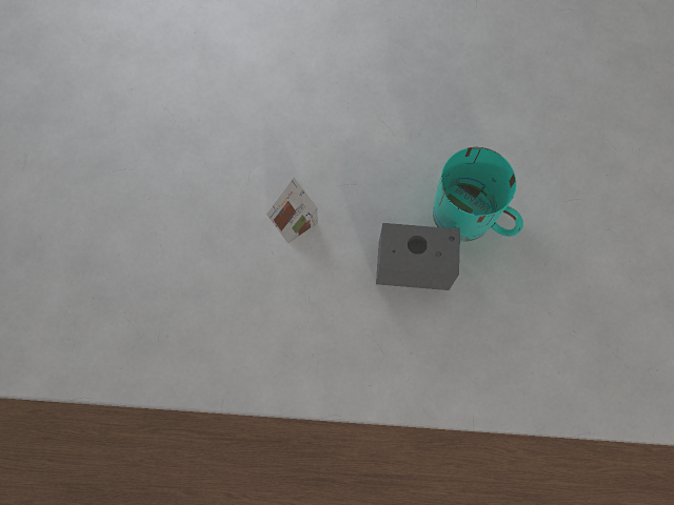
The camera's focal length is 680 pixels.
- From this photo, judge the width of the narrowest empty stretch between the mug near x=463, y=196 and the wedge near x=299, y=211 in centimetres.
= 15.6
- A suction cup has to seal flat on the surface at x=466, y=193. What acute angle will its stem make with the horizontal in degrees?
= 90
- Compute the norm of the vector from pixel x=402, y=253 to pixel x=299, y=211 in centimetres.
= 15.3
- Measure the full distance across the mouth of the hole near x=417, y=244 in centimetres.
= 2.5
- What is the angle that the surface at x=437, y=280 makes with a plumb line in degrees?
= 0
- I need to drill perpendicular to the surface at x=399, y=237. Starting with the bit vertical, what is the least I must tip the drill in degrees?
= 0
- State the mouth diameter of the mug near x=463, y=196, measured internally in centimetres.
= 9.1
